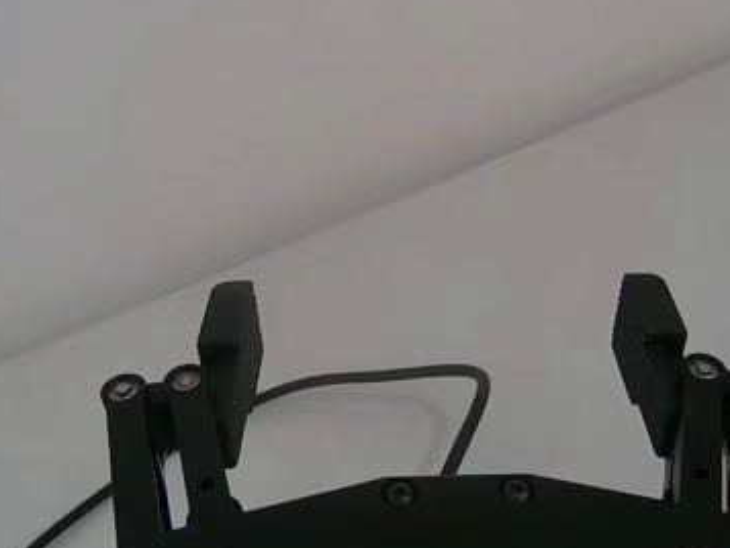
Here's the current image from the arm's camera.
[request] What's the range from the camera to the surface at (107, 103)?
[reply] 0.448 m
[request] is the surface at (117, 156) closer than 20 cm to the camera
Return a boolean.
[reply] False
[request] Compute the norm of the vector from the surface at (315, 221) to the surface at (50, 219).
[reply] 0.159 m
